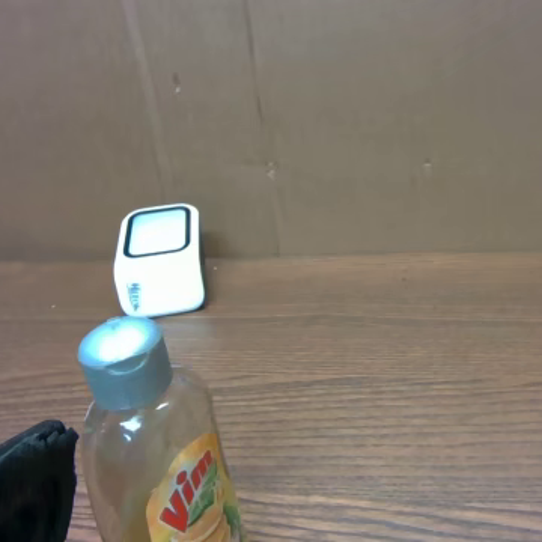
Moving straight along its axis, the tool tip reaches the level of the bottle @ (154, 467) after 0.069m.
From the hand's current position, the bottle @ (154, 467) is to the left.
